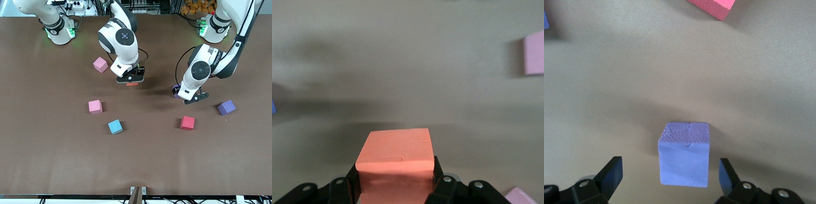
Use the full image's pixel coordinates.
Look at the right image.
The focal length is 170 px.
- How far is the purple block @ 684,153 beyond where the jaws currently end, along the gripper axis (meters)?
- About 0.021m.
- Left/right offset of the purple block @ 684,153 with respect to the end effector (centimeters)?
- 1.4cm right.
